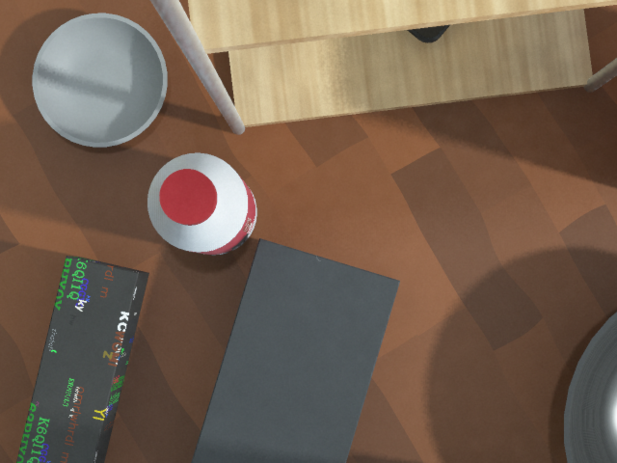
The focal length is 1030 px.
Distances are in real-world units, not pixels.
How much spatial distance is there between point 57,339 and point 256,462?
147 mm

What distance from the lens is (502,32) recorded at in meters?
0.688

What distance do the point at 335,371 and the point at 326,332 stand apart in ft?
0.082

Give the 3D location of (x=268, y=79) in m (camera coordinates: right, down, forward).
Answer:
(-0.027, -0.101, 0.689)

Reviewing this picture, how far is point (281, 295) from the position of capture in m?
0.644

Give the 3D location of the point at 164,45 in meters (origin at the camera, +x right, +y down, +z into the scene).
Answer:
(-0.097, -0.125, 0.700)

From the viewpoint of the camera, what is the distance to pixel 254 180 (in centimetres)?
69.5

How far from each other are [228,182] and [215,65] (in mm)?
142

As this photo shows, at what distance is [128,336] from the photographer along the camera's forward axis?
0.669 m

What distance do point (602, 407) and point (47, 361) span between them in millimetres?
358

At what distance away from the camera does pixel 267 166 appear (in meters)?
0.695

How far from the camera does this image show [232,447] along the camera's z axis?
25.22 inches

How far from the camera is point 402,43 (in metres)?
0.689

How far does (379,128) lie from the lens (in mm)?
695
